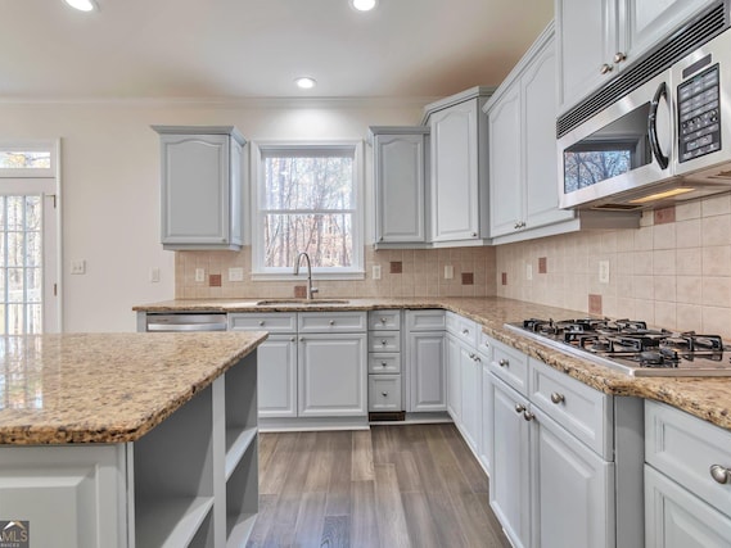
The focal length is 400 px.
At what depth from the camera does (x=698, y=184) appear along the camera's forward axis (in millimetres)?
1184

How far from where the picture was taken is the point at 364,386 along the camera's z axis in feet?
9.13

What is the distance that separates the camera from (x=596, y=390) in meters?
0.98

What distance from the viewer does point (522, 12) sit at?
7.54 feet

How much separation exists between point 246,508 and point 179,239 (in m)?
2.05

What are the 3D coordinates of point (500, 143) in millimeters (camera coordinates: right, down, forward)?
(851, -828, 2518)

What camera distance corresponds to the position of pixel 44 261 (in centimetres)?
335

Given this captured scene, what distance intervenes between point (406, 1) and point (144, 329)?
262cm

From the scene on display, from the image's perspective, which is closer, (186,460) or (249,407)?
(186,460)

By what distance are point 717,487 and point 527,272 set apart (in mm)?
2202

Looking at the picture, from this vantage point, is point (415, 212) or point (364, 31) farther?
point (415, 212)

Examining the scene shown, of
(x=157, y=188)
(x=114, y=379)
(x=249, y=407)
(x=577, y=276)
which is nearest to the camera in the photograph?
(x=114, y=379)

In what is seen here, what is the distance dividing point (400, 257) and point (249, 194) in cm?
141

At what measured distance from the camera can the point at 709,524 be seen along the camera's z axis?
29.2 inches

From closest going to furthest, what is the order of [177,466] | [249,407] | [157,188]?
1. [177,466]
2. [249,407]
3. [157,188]

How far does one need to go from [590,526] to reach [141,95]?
13.1ft

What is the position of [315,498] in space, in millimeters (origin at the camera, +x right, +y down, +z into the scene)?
(-250, 1120, 1967)

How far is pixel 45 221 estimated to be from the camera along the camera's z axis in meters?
3.34

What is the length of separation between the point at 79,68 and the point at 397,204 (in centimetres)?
257

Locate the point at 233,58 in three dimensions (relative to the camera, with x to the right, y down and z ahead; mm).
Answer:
(-922, -1502, 2740)

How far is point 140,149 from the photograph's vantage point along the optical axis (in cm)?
337

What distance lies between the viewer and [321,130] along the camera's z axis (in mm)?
3429

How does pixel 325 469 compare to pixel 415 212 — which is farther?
pixel 415 212
